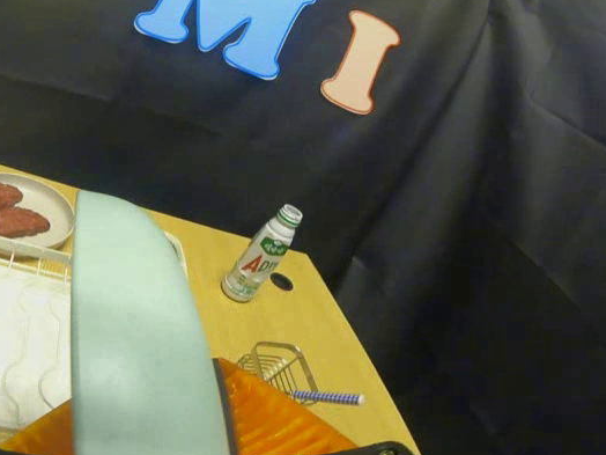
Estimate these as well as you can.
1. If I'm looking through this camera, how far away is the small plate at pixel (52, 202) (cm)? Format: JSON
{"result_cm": 52.6}
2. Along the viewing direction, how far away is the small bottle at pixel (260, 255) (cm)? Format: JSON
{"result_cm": 58.8}
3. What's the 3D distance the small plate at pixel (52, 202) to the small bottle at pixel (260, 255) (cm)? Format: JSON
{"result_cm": 36.3}
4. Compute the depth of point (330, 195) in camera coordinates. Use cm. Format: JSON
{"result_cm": 109.3}
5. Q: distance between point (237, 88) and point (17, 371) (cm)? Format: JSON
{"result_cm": 75.7}
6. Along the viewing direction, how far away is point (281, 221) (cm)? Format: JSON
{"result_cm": 58.2}
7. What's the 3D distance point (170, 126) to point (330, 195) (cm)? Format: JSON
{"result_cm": 51.0}
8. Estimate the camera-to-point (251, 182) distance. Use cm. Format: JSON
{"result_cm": 95.4}
